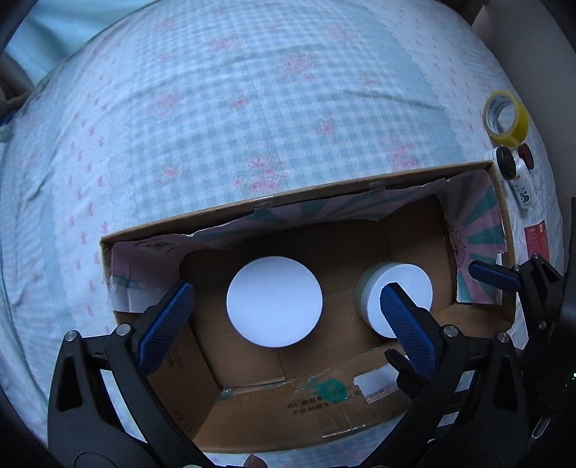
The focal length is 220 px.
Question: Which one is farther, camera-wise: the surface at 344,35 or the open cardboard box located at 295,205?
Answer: surface at 344,35

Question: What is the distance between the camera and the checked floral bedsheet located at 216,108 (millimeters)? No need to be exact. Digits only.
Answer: 213

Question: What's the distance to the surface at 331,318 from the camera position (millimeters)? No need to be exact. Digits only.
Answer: 196

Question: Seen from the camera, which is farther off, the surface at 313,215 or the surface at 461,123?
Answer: surface at 461,123

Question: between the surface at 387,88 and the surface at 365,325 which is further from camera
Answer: surface at 387,88

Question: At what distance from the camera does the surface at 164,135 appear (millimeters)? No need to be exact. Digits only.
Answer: 206

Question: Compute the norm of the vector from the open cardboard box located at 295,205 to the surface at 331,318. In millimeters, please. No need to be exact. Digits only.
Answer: 132

